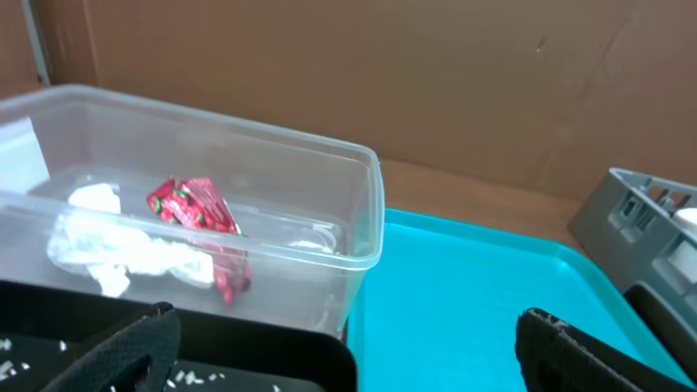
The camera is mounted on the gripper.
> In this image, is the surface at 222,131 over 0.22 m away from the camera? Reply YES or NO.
YES
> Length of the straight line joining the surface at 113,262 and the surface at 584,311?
0.453 m
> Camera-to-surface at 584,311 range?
0.378 m
